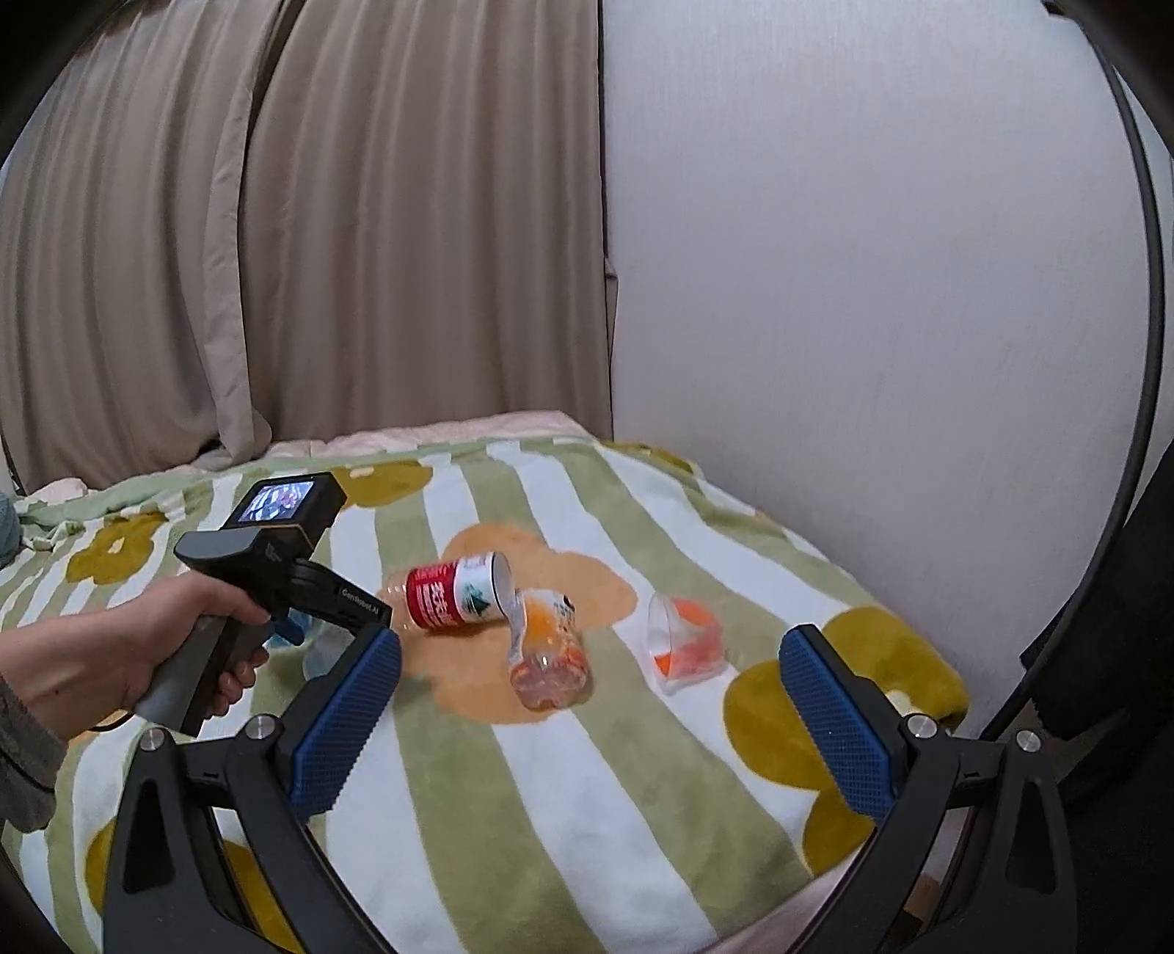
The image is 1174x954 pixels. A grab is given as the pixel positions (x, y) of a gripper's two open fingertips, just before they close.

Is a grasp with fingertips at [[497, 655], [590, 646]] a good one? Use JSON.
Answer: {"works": true}

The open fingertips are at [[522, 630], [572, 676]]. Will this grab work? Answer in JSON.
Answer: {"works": false, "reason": "too_narrow"}

